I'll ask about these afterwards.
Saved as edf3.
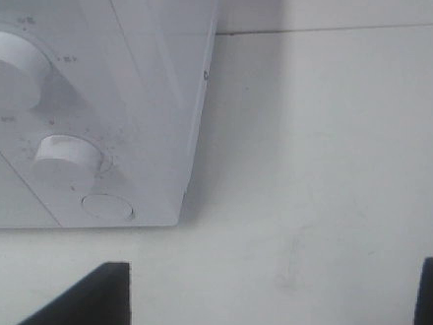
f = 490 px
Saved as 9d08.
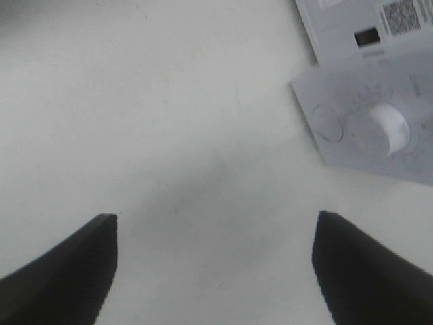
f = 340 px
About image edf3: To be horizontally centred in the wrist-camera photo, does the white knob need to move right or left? right
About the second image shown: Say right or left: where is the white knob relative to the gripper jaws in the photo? right
